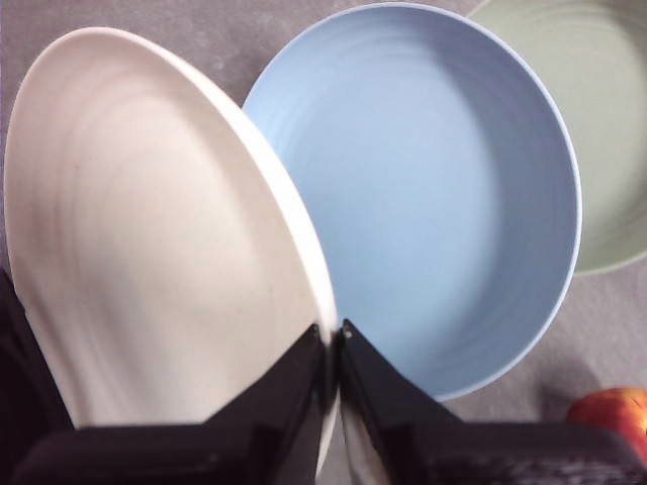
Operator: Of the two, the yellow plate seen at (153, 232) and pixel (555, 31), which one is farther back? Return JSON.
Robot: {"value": "pixel (555, 31)"}
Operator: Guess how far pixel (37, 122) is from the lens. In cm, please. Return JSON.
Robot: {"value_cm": 18.5}
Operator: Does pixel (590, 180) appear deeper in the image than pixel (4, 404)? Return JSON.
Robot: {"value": true}
